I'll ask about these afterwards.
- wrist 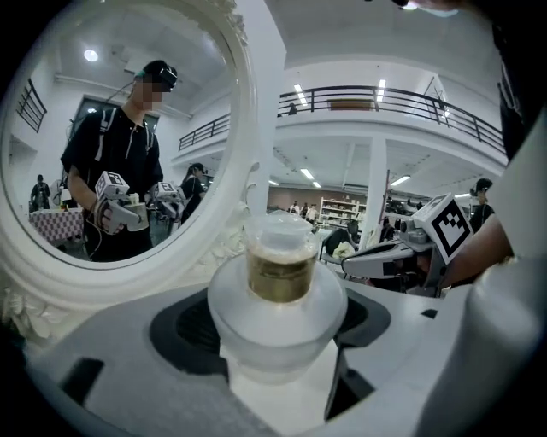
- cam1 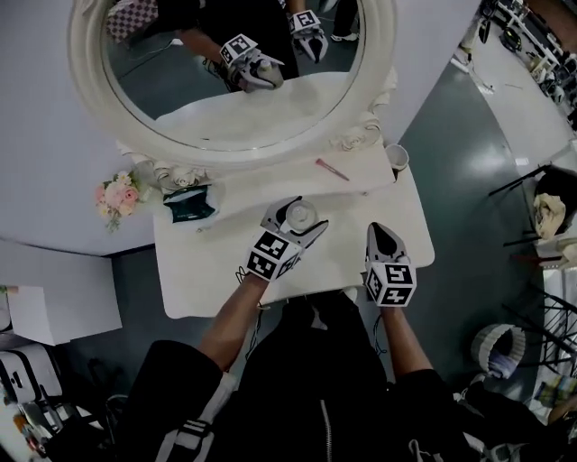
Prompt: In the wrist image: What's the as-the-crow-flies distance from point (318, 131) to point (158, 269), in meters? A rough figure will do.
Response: 2.7

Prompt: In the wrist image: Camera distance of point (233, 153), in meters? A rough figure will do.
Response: 0.3

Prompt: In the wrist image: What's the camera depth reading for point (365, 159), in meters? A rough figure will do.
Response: 2.7

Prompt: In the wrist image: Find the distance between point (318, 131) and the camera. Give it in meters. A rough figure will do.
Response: 2.0

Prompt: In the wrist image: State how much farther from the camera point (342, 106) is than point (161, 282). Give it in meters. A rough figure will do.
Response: 1.8

